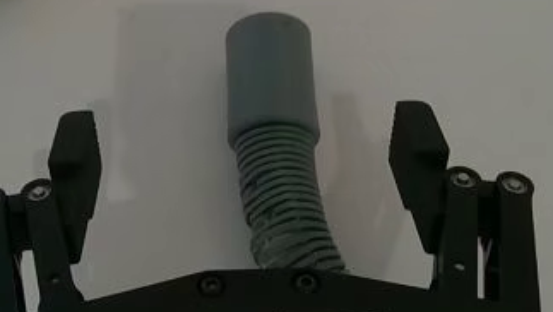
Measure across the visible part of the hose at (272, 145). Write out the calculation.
Actual size ~ 2.3 cm
Edges: (233, 152), (318, 139)
Apparent size = sqrt((318 - 233)**2 + (152 - 139)**2) = 86 px
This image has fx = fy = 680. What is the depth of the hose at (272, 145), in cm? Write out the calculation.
Distance = focal length * actual size / apparent size = 680 * 2.3 / 86 = 18.2 cm
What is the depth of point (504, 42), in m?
0.236
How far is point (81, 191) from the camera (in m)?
0.154
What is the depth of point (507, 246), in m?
0.137
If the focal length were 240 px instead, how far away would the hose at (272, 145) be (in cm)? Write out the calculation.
Distance = focal length * actual size / apparent size = 240 * 2.3 / 86 = 6.4 cm
